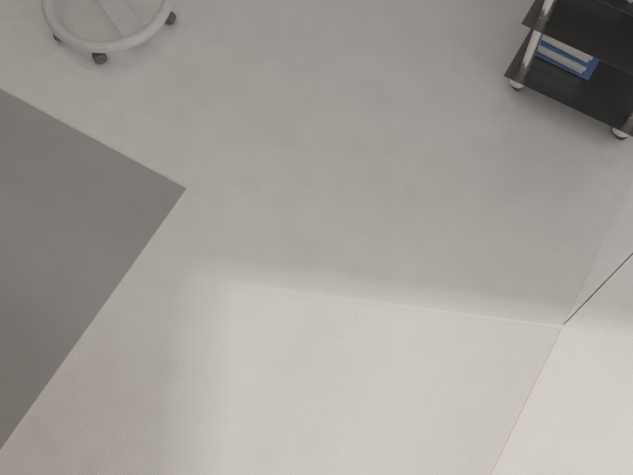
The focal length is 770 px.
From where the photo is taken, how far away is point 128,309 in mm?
2868

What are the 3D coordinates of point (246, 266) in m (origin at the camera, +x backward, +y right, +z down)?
(-2.92, -0.26, 0.11)

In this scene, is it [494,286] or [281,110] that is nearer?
[494,286]

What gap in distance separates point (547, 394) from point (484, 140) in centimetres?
119

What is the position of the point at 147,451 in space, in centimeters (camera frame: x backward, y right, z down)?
(-267, -58, 74)

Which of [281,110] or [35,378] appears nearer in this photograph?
[35,378]

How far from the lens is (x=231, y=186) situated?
3.05 m

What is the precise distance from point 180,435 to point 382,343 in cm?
78

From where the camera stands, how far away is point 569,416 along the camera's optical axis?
1.79 meters

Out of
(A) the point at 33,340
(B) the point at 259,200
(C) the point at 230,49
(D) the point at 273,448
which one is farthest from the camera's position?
(C) the point at 230,49

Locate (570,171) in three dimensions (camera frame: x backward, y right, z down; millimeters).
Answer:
(-3030, 1012, -263)

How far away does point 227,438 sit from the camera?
2.68m

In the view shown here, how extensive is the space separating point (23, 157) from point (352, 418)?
5.43ft

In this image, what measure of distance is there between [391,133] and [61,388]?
158cm

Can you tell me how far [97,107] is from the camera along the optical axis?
10.5ft

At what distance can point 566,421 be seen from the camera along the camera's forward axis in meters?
1.79

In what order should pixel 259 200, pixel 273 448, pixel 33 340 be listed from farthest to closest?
pixel 259 200 > pixel 33 340 > pixel 273 448

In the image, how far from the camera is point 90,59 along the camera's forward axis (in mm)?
3295

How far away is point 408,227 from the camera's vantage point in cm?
296

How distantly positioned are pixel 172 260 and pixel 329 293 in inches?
23.9

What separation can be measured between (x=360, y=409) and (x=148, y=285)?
0.92 meters

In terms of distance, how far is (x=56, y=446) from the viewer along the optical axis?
2.69m

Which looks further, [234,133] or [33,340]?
[234,133]
